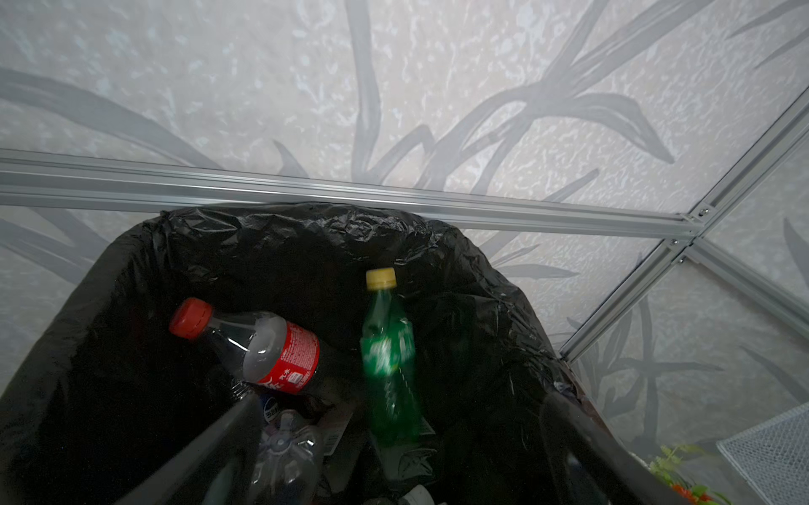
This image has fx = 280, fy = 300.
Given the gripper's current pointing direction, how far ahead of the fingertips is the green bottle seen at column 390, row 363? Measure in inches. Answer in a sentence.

The fingertips would come level with the green bottle seen at column 390, row 363 after a forward move of 6.0 in.

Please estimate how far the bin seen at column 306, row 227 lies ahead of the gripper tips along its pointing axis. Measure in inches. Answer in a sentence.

Along where the gripper points, the separation between its tips and the bin seen at column 306, row 227 is 7.1 in.

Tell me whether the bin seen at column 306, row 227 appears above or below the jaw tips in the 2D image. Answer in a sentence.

In the 2D image, the bin seen at column 306, row 227 is above the jaw tips.

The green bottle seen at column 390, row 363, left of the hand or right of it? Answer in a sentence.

In this image, the green bottle seen at column 390, row 363 sits on the gripper's left.

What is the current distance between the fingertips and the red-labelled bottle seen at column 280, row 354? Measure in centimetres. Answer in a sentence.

The red-labelled bottle seen at column 280, row 354 sits 21.8 cm from the gripper's fingertips.

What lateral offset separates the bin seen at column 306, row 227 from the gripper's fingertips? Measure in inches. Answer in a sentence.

The horizontal offset in the image from the tool tip to the bin seen at column 306, row 227 is 3.3 in to the left.

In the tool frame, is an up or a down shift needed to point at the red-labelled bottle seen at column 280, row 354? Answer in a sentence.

In the gripper's frame, the vertical direction toward the red-labelled bottle seen at column 280, row 354 is down.

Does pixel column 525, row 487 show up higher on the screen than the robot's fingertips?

No.

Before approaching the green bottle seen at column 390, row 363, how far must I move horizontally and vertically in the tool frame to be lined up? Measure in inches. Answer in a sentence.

The in-plane displacement from the gripper axis to the green bottle seen at column 390, row 363 amounts to 0.4 in to the left and 5.6 in down.

